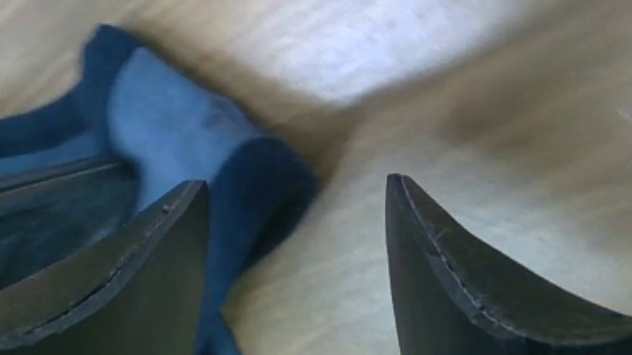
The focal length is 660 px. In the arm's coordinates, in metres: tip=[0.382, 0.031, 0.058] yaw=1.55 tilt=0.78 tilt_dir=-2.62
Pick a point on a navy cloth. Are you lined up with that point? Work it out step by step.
Navy cloth: at (135, 110)
Where the gripper would land if it went straight down: (354, 154)
Gap right in the image ≈ -0.064 m
Gap up in the image ≈ 0.009 m
Image right, in the arm's axes = (cos(yaw), sin(yaw)) = (cos(1.55), sin(1.55)) = (0.021, 1.000)
Image up, in the arm's axes = (-sin(yaw), cos(yaw)) = (-1.000, 0.021)
Move = gap right · image right + gap up · image up = -0.064 · (0.021, 1.000) + 0.009 · (-1.000, 0.021) = (-0.010, -0.064) m
Target = tip + move = (0.382, 0.031) + (-0.010, -0.064) = (0.372, -0.033) m
Length of the move = √((-0.010)² + (-0.064)²) = 0.065 m
Lined up (within 0.02 m)? 0.065 ≥ 0.02, so no
